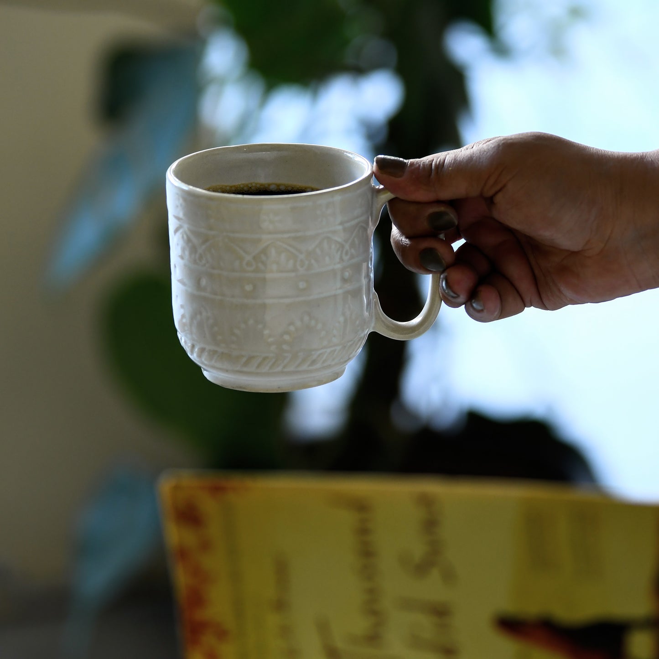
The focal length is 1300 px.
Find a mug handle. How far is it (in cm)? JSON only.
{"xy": [430, 301], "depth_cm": 57.8}
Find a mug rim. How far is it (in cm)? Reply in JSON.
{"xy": [256, 149], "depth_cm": 55.7}
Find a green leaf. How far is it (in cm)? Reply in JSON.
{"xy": [183, 381], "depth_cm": 97.9}
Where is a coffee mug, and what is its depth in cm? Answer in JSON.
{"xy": [277, 264], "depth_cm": 50.8}
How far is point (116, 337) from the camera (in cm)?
98.4
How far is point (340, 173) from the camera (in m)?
0.555
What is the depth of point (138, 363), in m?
0.989
